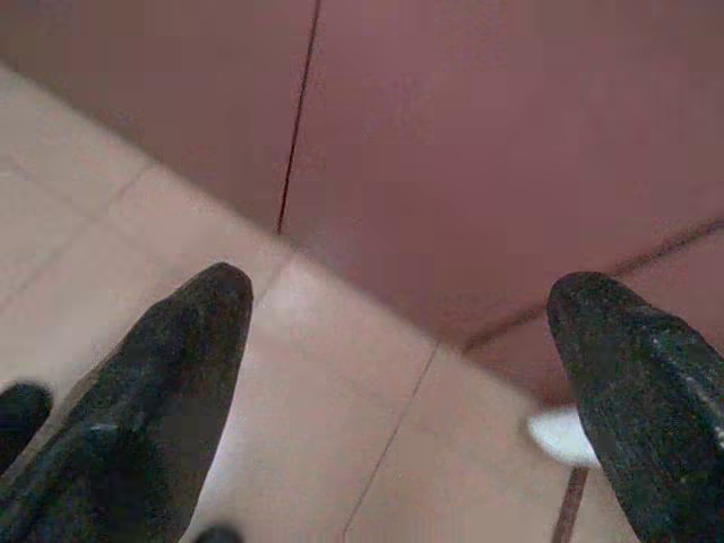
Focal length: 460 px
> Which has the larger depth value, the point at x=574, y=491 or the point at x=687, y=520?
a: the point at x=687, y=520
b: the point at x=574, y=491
b
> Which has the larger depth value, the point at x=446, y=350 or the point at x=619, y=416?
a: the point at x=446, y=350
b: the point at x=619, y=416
a
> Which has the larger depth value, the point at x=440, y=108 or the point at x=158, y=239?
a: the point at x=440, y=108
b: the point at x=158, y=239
b
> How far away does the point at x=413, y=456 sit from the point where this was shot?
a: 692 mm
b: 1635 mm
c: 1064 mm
a
